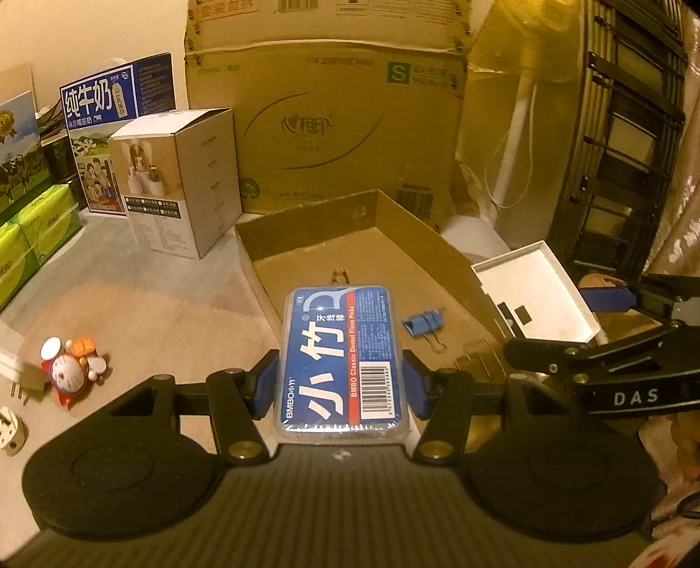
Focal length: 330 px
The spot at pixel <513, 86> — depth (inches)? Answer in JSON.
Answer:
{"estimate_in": 28.2}
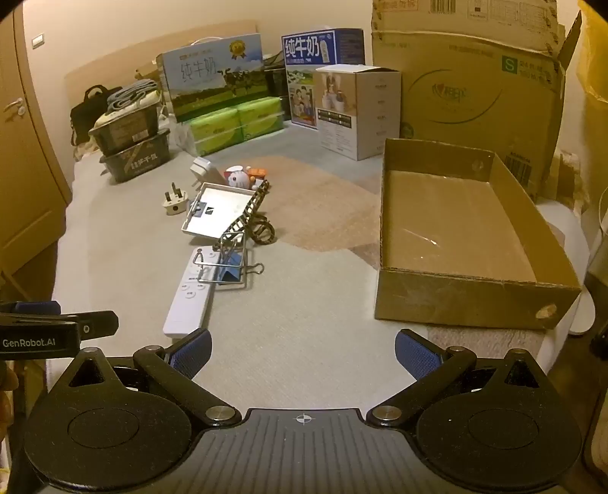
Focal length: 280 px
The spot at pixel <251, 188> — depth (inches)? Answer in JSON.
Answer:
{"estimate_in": 17.8}
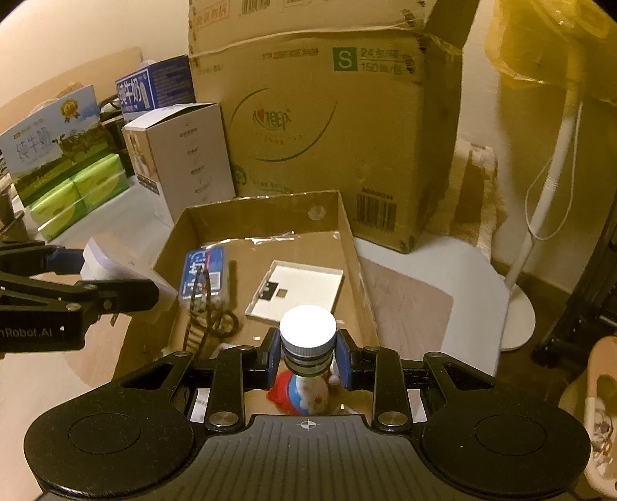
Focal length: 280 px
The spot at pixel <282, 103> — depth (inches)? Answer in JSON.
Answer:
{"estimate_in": 12.9}
